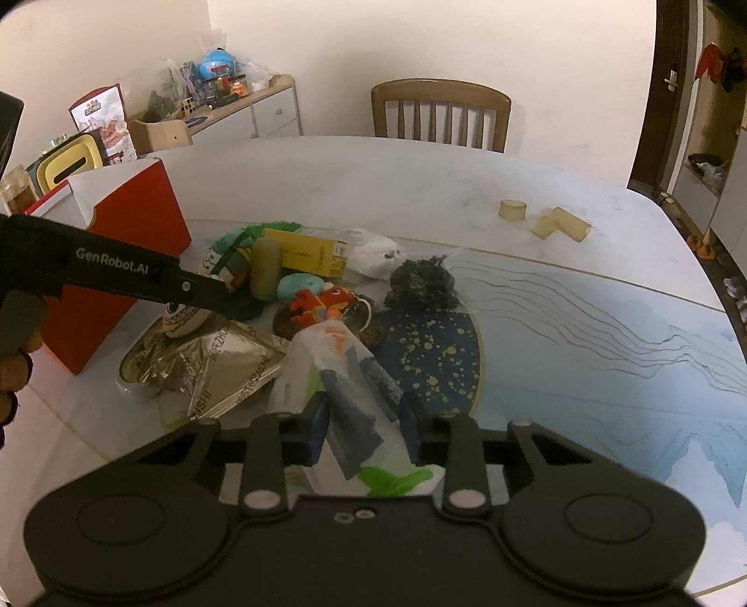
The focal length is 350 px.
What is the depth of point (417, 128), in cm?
102.8
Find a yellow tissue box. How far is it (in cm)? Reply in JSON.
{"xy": [304, 253], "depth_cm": 27.0}
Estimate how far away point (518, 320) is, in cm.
24.9
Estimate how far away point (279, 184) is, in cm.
44.0
